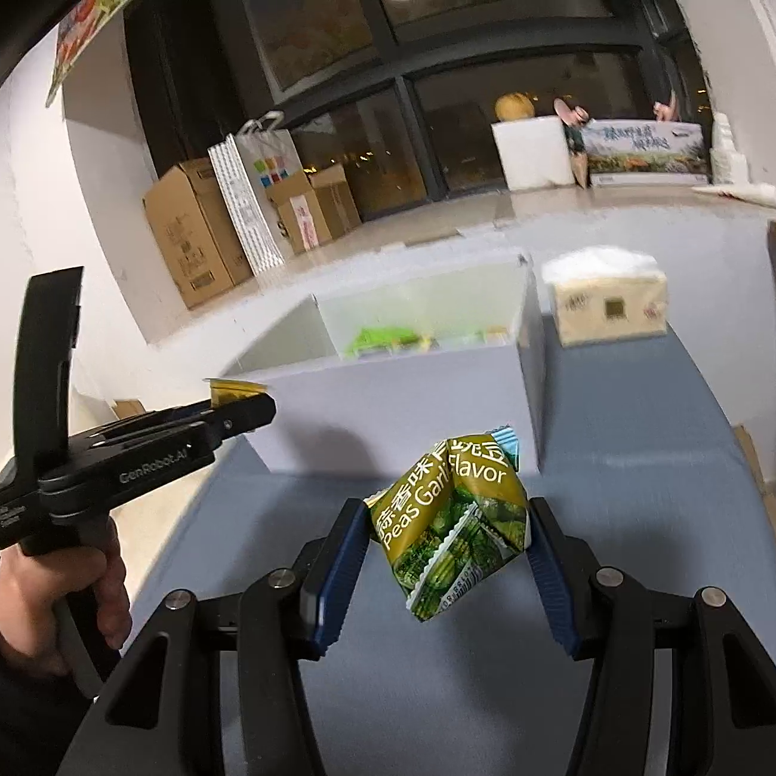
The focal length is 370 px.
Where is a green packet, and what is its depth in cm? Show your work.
Pixel: (453, 518)
Edges: (390, 564), (516, 470)
Size in the image = √((516 - 390)² + (564 - 470)²) = 157 px
True size ≈ 4.7 cm
Depth = focal length × true size / size in the image = 370 × 4.7 / 157 = 11.1 cm
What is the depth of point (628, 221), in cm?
42.7
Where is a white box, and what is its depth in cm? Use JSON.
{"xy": [347, 416], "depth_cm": 27.7}
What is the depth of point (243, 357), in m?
0.344
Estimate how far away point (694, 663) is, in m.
0.049
